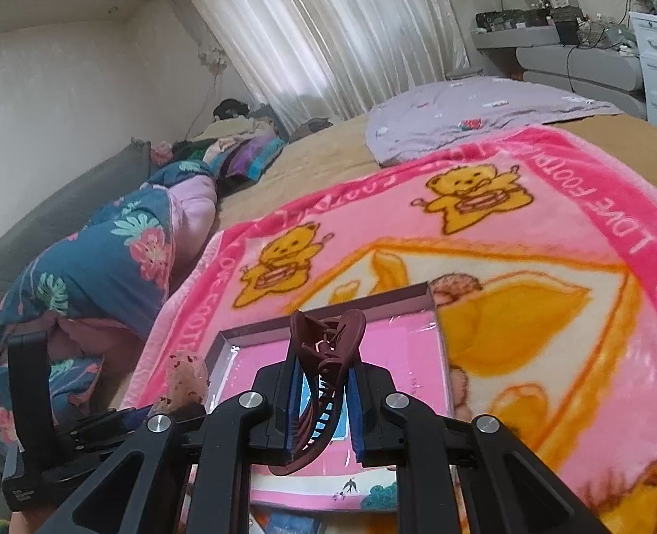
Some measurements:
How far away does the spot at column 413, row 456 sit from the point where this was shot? Estimated at 5.6 cm.
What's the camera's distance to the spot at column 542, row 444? 15.7 cm, roughly.
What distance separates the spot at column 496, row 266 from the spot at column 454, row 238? I'd say 9.0 cm.
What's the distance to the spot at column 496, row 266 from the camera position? The spot at column 496, row 266 sits about 32.3 cm away.
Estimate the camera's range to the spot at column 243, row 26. Maybe 192.8 cm.
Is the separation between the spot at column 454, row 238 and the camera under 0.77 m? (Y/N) Y
